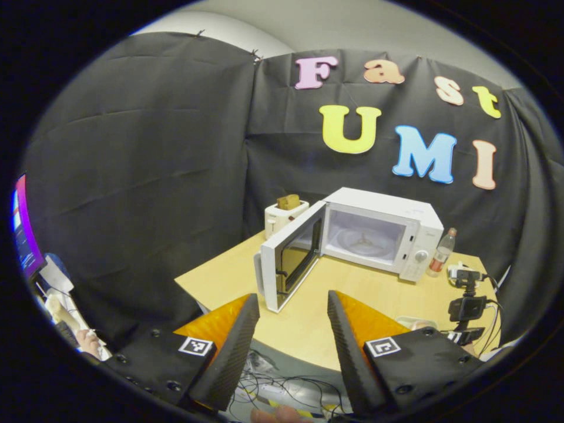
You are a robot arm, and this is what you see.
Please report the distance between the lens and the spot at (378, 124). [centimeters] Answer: It's about 84.5cm away.
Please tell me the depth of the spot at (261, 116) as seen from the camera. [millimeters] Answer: Roughly 1094mm from the viewpoint.
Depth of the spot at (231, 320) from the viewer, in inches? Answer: That's 3.7in.
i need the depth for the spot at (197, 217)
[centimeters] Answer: 98.8cm from the camera.
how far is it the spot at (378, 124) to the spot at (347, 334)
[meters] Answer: 1.116m or so.
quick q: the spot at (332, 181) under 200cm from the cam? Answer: yes
